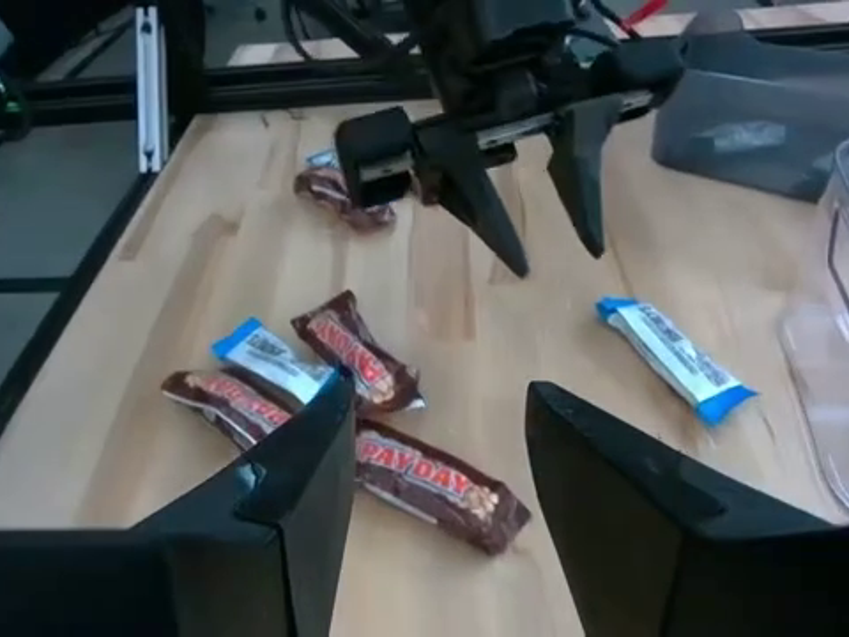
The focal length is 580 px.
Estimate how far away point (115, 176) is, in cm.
60.7
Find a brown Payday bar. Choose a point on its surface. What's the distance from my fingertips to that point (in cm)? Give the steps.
Where the fingertips would meet: at (456, 413), depth ~ 10.9 cm
Brown Payday bar: at (409, 471), depth ~ 26.9 cm
Ahead = object depth - fingertip depth = 26.9 - 10.9 = 16.0 cm
Right of the fingertips ~ -0.6 cm
Down from the fingertips ~ 5.4 cm
Distance = sqrt(ahead**2 + right**2 + down**2) = sqrt(16.0**2 + (-0.6)**2 + 5.4**2) = 16.9 cm
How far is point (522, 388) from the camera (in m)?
0.321
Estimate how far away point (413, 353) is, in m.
0.345
